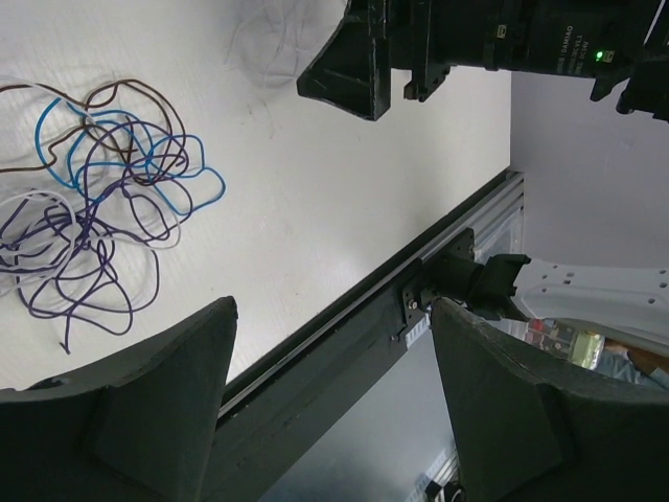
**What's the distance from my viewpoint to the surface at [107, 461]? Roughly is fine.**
7 centimeters.

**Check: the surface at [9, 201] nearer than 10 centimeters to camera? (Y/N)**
N.

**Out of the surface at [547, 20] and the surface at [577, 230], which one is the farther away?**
The surface at [577, 230].

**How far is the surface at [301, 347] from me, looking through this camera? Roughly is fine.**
46 centimeters.

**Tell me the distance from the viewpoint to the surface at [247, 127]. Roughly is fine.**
35 centimeters.

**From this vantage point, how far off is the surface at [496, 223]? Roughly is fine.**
75 centimeters.

